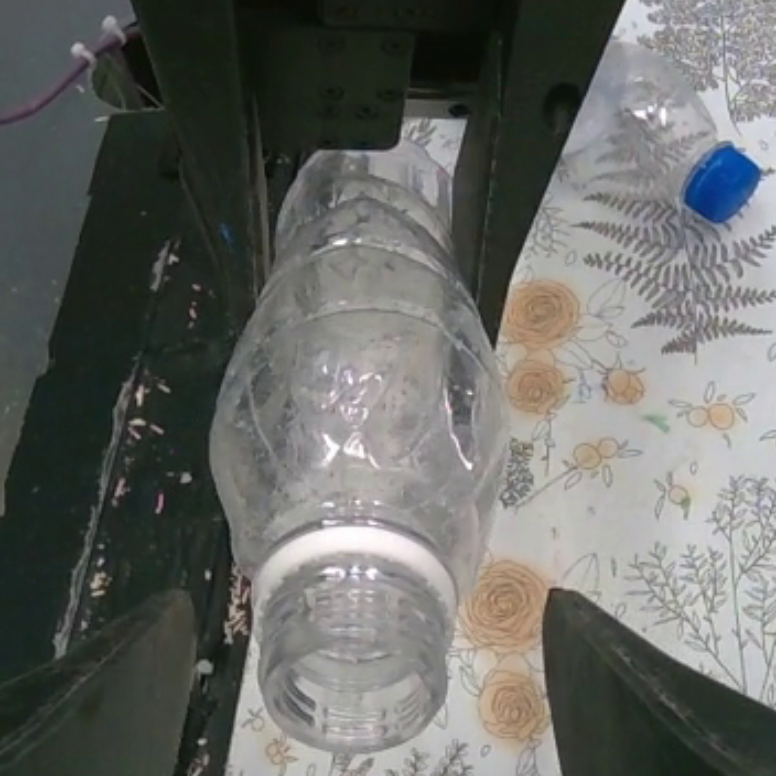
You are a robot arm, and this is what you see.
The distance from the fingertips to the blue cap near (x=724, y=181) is 317mm.
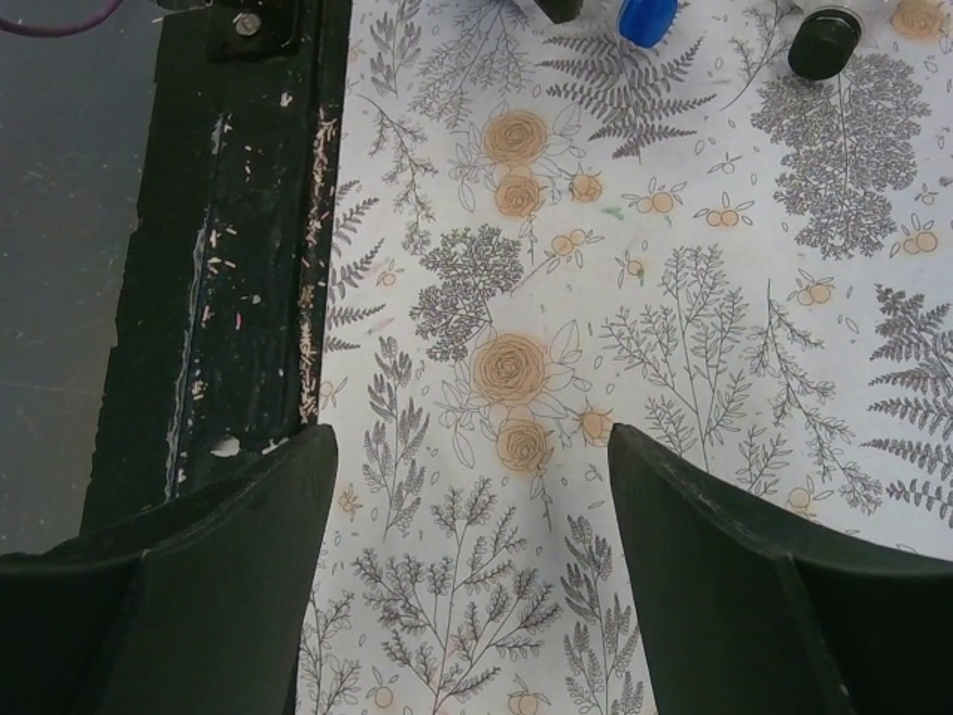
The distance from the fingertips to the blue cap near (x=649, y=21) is 283mm.
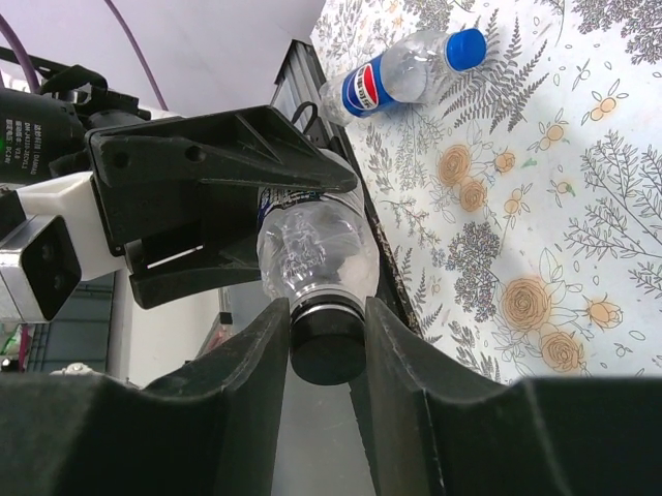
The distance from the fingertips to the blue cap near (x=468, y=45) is 282mm.
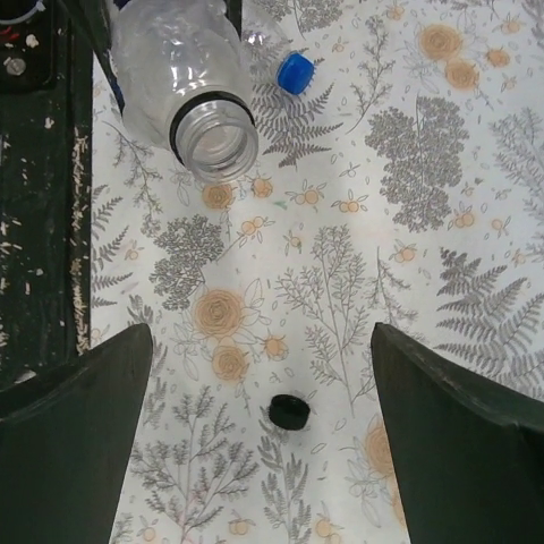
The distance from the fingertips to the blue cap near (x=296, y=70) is 291mm.
